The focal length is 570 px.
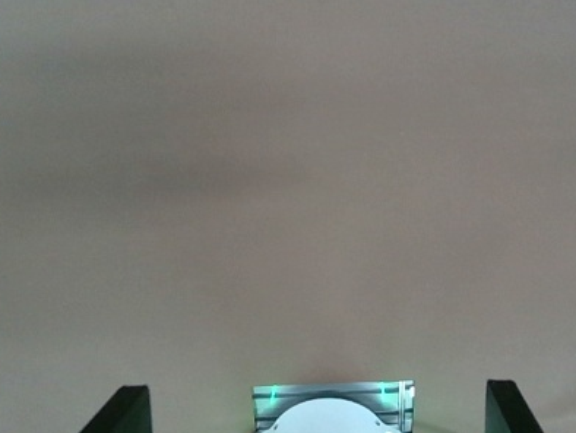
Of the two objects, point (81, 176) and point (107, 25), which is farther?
point (81, 176)

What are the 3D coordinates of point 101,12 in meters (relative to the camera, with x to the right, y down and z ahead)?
(-0.163, -0.180, 0.509)

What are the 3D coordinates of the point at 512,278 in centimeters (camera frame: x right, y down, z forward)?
(24.9, 6.9, 60.9)

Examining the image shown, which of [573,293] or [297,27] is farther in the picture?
[573,293]

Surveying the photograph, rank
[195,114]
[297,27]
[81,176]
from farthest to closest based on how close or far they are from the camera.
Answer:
[81,176]
[195,114]
[297,27]

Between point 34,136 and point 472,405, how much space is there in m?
0.58

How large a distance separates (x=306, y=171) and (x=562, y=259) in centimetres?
29.7

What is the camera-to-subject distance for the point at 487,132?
533mm

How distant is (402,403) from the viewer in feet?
2.31

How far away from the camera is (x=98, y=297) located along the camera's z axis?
2.148 feet

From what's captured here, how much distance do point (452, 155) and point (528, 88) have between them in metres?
0.10

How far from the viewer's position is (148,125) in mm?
556

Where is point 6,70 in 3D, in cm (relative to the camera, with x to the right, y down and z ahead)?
(-25.5, -13.4, 54.0)

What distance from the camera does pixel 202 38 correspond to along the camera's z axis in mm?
513

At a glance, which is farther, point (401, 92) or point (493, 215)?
point (493, 215)

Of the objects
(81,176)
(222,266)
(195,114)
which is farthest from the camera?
(222,266)

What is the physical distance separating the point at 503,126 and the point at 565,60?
0.272ft

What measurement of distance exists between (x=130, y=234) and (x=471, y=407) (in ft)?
1.50

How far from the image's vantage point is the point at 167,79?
0.53m

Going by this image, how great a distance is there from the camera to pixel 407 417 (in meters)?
0.71

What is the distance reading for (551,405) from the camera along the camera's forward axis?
2.272 feet

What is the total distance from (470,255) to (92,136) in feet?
1.32

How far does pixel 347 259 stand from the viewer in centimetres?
61.1
